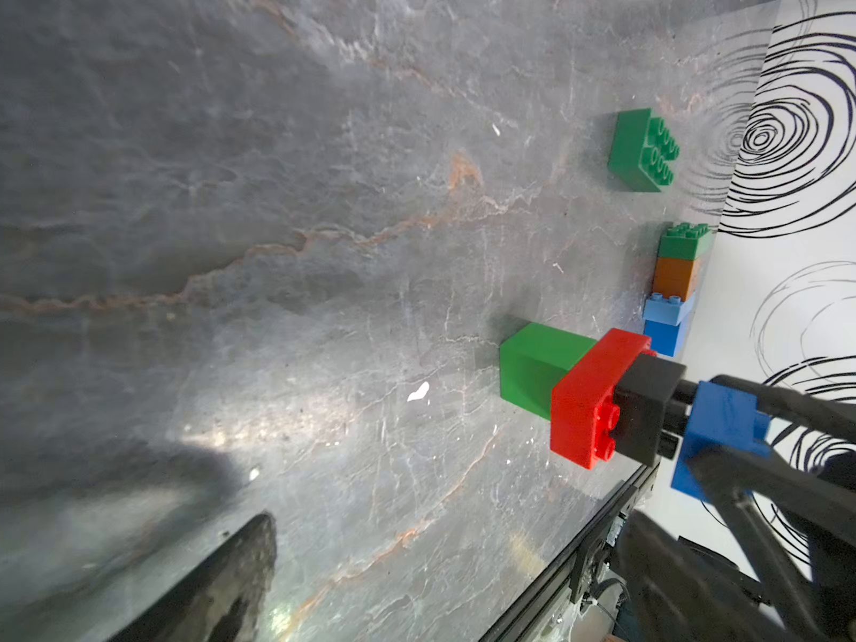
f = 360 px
I'd like the distance from the camera to the oblong red brick at (589, 403). -> approx. 140 millimeters
how far is the oblong red brick at (589, 403) off the gripper centerline, left or right? -> 56 millimeters right
In the left-right direction, how far is the black brick at (646, 408) from the fingers? -> 79 millimeters right
By how much, and which way, is the green brick at (533, 366) off to the side of the gripper? -> 43 millimeters right
